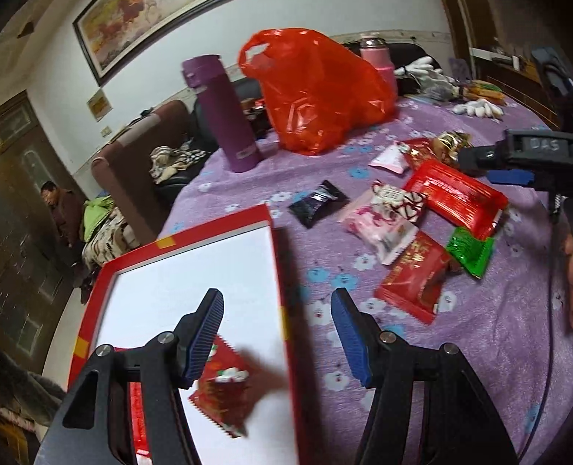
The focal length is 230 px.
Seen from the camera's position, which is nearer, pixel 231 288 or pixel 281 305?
pixel 281 305

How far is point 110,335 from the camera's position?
0.196 m

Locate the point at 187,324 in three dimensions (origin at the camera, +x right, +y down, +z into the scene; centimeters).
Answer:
(-4.0, 3.8, 8.2)

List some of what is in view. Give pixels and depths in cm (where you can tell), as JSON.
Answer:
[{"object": "red box", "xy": [184, 238], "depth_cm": 25.4}, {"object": "purple cloth", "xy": [484, 354]}, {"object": "long red bar", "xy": [138, 417]}, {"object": "small red packet", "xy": [229, 394], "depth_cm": 11.2}]

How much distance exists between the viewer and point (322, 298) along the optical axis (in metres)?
0.183

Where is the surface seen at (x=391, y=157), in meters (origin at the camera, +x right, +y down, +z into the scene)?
(0.141, -0.100, 0.271)

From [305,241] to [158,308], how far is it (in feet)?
0.581

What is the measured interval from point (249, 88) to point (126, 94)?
1.303 metres

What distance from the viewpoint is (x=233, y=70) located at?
142.5 centimetres

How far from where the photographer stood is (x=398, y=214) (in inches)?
7.71

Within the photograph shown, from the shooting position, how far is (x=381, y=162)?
281 mm

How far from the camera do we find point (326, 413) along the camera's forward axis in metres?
0.114

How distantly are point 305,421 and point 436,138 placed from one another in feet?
1.178

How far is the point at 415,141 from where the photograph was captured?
0.831 feet

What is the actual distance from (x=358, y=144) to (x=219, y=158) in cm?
29.0

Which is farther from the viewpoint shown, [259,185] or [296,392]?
[259,185]

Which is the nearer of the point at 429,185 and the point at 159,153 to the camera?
the point at 429,185

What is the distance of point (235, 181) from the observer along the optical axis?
1.084 ft
